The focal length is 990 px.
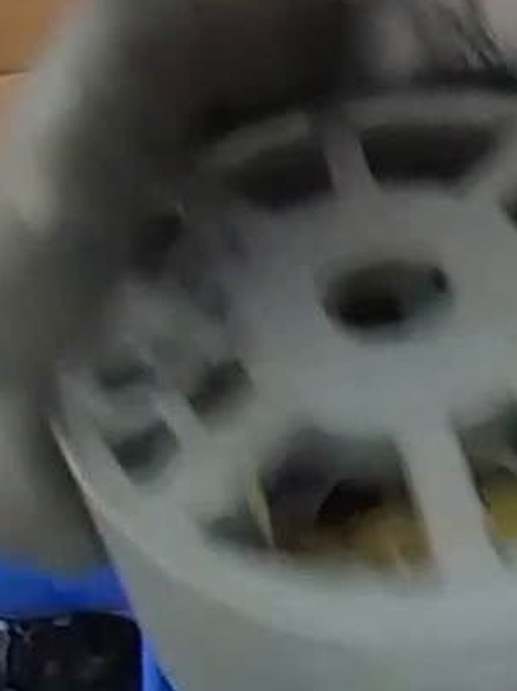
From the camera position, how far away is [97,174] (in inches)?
4.21

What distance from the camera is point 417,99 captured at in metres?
0.142

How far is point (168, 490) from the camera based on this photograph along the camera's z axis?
10.5 centimetres

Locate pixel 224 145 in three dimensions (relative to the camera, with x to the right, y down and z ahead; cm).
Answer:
(-0.5, -2.9, 14.0)

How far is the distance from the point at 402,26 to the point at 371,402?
0.207ft

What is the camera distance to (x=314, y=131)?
14.3 centimetres

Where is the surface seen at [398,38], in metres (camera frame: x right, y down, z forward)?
(0.021, -0.045, 0.142)

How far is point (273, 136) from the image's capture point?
0.142 metres

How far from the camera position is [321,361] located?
0.111 metres

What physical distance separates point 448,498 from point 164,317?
0.144 feet

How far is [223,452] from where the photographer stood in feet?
0.350

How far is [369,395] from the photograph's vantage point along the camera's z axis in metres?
0.107

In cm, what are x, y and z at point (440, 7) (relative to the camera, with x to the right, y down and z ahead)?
(2.7, -4.9, 14.1)

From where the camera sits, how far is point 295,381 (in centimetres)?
11.0
